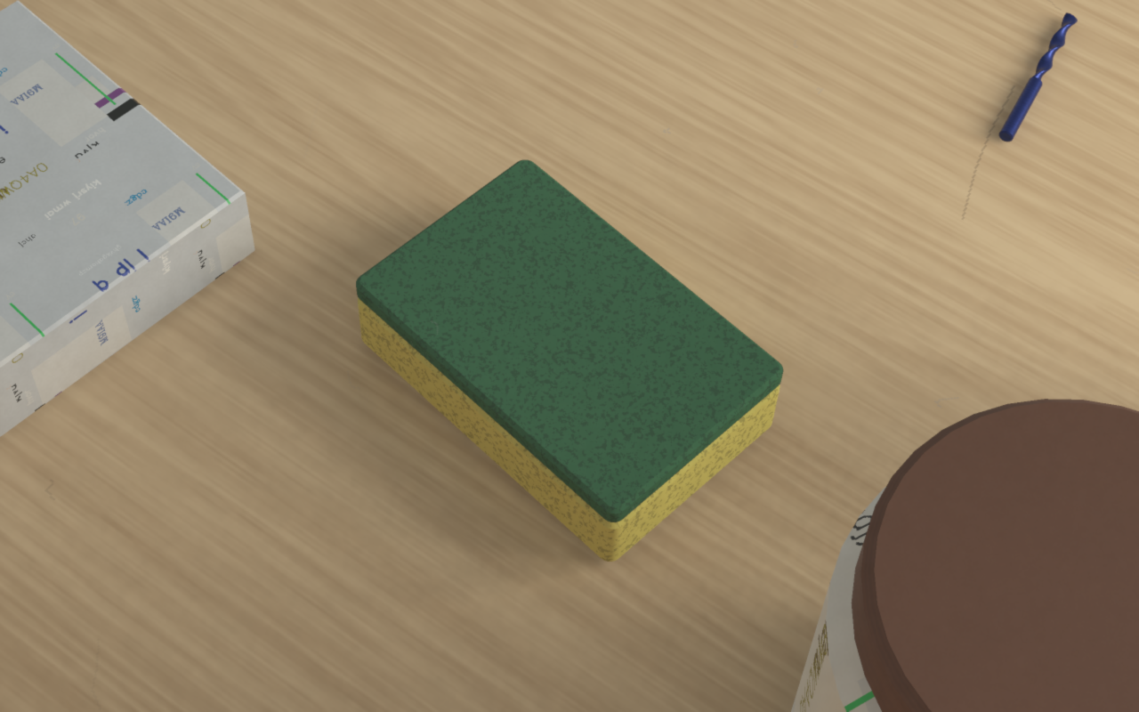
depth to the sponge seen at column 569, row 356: 45 centimetres
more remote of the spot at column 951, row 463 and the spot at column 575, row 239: the spot at column 575, row 239
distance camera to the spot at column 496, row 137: 52 centimetres
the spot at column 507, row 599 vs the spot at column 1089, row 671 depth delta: 12 centimetres
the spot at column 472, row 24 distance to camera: 55 centimetres
